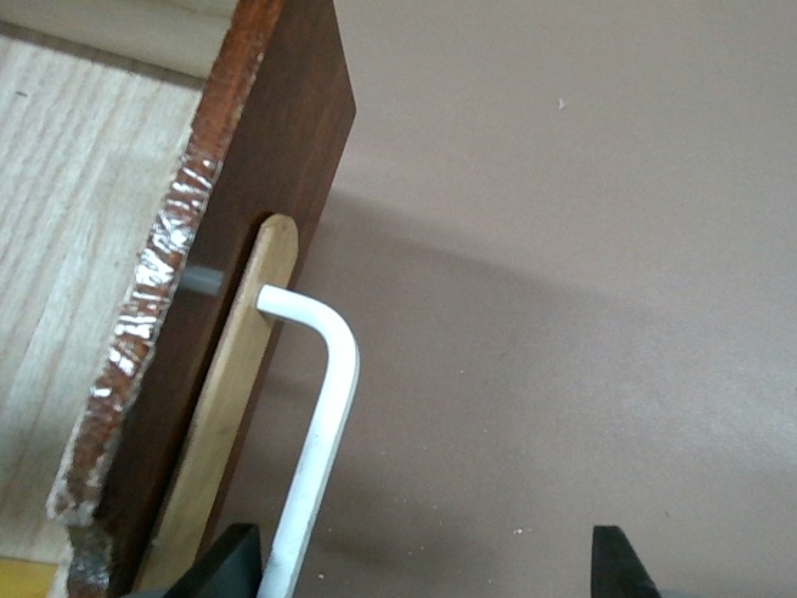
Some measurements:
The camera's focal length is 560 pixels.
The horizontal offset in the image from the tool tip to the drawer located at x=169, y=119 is 10.9 cm to the left.
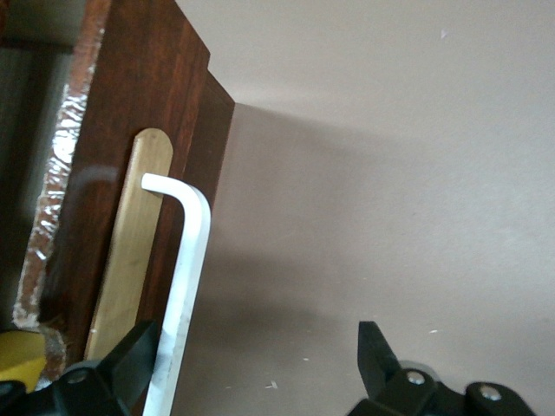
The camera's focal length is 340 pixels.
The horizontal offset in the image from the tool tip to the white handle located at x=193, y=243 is 2.6 cm to the left.
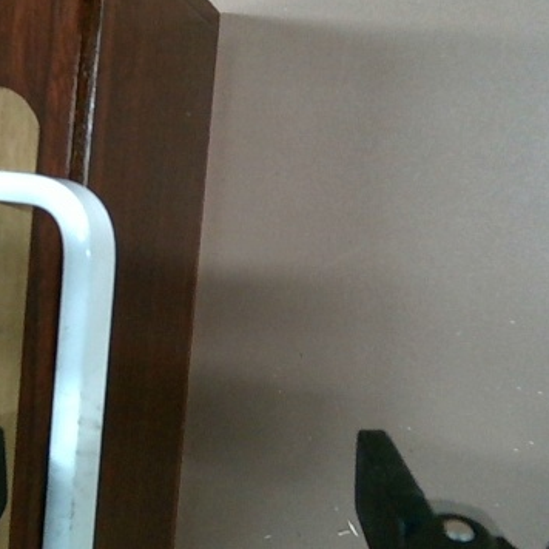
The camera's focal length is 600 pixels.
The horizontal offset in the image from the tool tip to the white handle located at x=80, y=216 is 2.1 cm to the left.
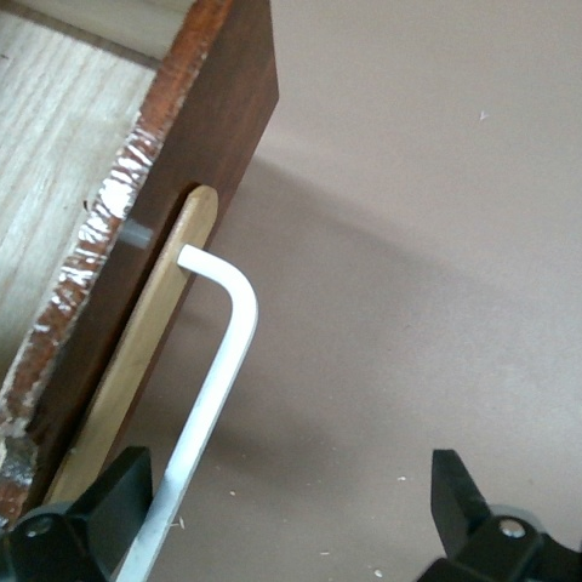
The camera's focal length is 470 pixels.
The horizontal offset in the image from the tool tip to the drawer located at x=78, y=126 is 11.2 cm to the left.
